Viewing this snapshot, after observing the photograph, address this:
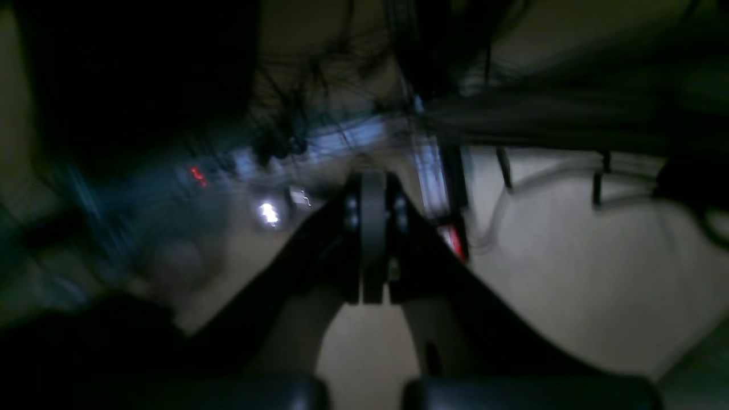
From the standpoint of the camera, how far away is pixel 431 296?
0.078 meters

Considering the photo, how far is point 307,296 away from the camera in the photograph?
0.075m

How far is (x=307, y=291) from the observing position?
76 mm

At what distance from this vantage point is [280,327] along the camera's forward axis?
61 mm

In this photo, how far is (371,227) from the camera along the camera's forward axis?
96 mm

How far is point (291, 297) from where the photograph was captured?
6.8 centimetres

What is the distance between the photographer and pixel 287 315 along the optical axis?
2.58 inches
